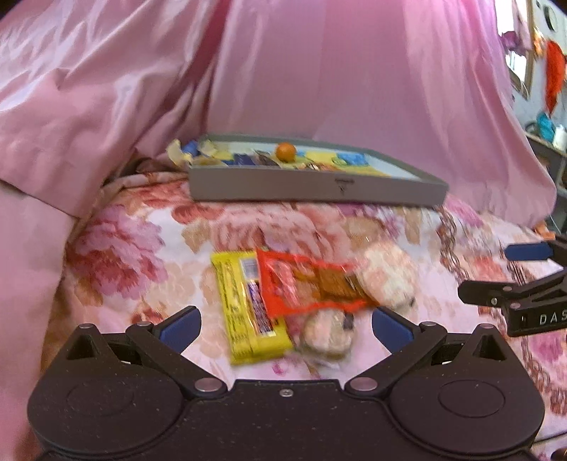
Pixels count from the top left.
Query: Is the gap between the camera and the yellow snack bar at x=245, y=304 smaller than 10in? Yes or no?
Result: Yes.
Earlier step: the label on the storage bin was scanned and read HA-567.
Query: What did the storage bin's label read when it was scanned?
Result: HA-567.
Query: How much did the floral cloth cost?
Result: Can't tell from the photo.
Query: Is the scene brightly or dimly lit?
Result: Brightly lit.
Query: checking depth order, the grey tray at x=312, y=184 or the orange ball at x=285, y=152 nearer the camera?
Result: grey tray
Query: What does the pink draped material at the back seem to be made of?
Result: It seems to be made of soft fabric.
